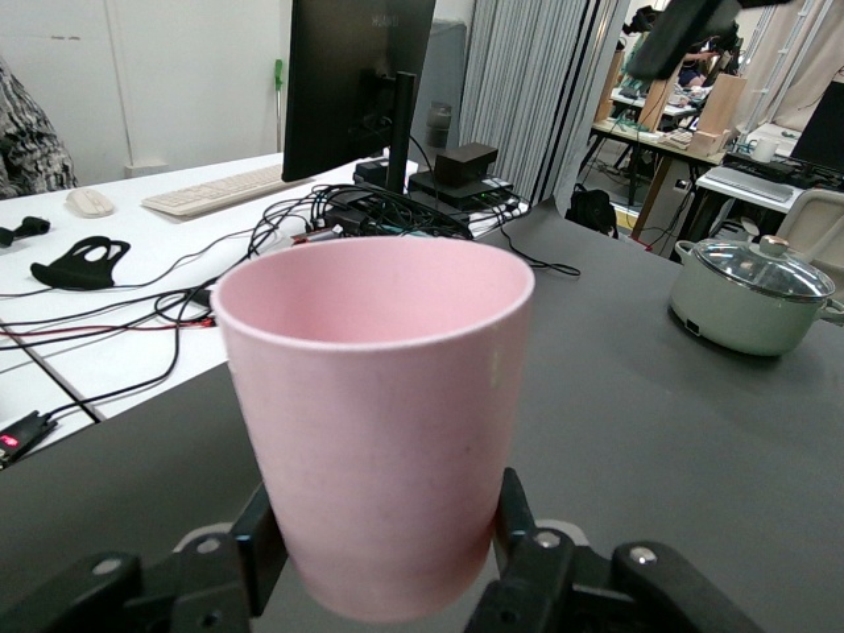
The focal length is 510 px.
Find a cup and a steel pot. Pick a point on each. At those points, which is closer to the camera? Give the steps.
Cup: pixel (376, 348), depth ~ 8.3 cm
Steel pot: pixel (748, 297), depth ~ 86.9 cm
Compare the depths: 8.3 < 86.9
Closer: cup
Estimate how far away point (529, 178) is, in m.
1.416
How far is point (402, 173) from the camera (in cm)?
110.1
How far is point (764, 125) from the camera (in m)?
2.916
